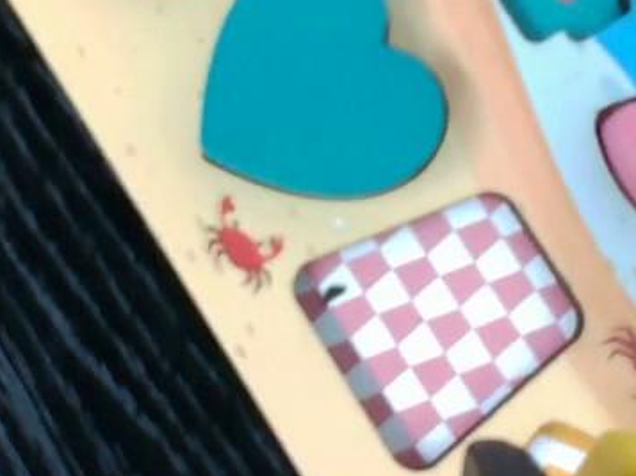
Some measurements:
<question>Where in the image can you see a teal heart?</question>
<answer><318, 86></answer>
